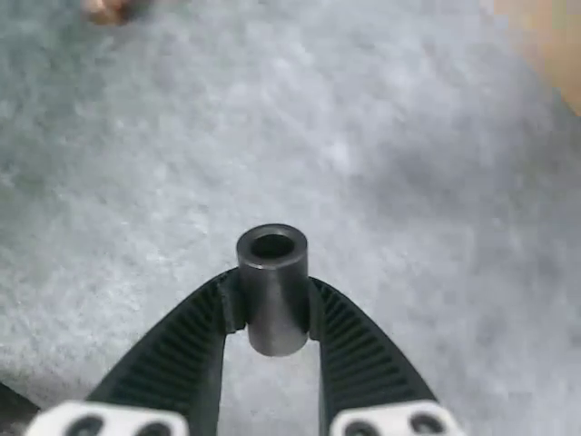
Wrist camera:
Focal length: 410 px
**Can you see whether the spot at (249,35) or the dark sleeve @ (272,291) is farther from the camera?**
the spot at (249,35)

**What depth does the camera see the spot at (411,385) at, in meters?**
0.085 meters

**How far is the spot at (68,83) from me, looking through this camera, in meters?**
0.172 meters

